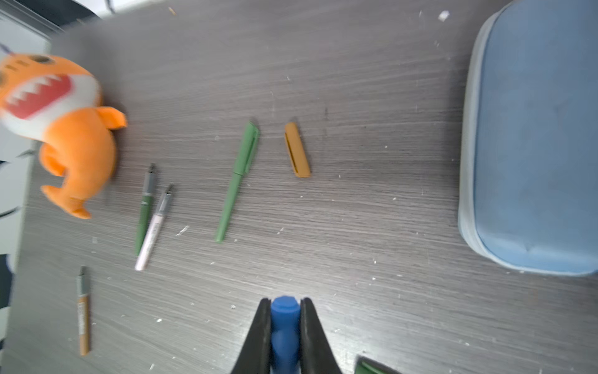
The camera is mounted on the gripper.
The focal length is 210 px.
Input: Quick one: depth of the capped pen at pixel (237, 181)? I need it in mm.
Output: 248 mm
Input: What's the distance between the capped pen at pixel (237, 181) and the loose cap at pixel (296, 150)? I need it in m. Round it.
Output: 0.08 m
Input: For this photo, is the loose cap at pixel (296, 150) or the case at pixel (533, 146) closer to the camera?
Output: The case
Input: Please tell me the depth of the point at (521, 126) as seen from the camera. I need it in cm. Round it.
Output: 14 cm
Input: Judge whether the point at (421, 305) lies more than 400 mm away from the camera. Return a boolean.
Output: False
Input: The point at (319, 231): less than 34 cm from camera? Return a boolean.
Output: True
